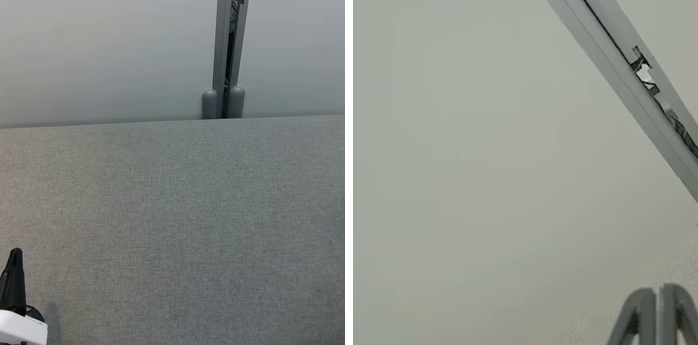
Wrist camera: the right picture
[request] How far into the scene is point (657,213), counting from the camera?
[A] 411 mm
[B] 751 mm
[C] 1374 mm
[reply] [B]
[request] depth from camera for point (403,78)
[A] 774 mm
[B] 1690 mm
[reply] [A]
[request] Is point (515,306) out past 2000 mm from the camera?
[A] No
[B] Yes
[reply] [A]
